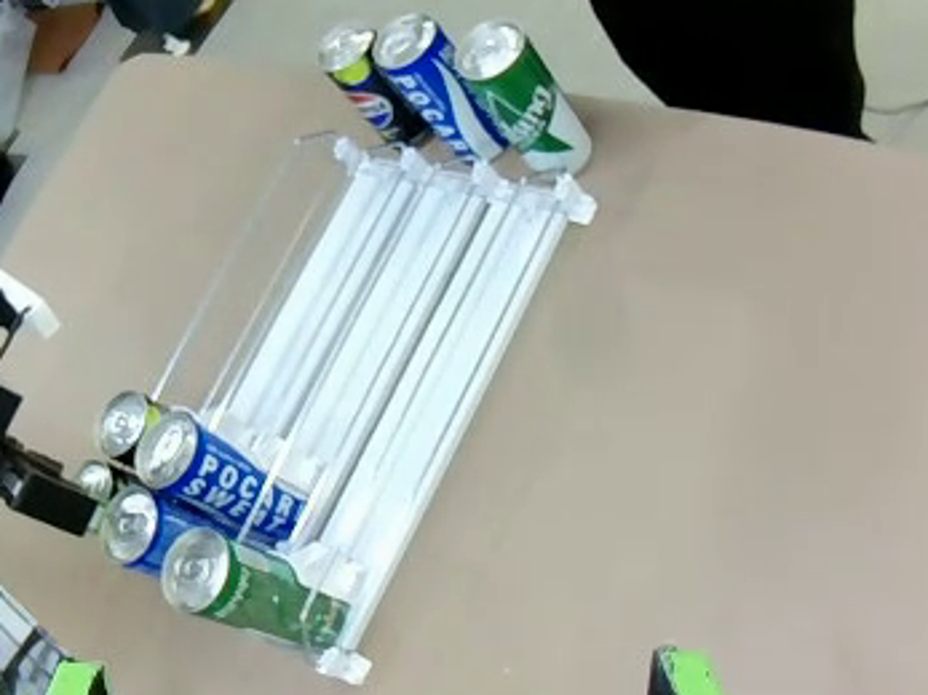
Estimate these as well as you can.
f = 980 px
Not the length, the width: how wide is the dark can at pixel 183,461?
A grasp on the dark can at pixel 183,461 requires a jaw opening of about 1.9 in.

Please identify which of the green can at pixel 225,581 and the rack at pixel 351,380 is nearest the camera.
Of the green can at pixel 225,581 and the rack at pixel 351,380, the lower depth value goes to the green can.

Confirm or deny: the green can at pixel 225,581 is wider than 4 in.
No.

